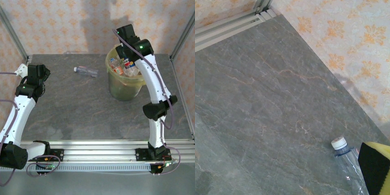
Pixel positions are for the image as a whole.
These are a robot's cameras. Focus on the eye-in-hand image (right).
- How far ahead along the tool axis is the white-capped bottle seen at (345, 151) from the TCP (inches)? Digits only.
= 8.9
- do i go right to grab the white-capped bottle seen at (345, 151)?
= yes
